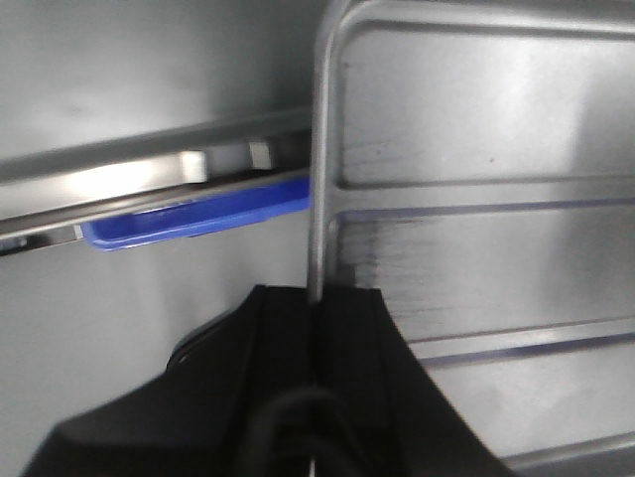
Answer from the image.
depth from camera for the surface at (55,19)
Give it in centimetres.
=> It's 19.8 centimetres away.
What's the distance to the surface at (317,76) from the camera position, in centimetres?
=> Roughly 11.5 centimetres from the viewpoint.
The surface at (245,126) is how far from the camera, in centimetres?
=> I'd estimate 22.0 centimetres.
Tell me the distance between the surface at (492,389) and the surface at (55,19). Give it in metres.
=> Looks like 0.218 metres.
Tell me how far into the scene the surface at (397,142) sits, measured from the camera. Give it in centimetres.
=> 13.0 centimetres or so.
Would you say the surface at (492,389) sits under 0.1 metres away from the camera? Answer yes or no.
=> No
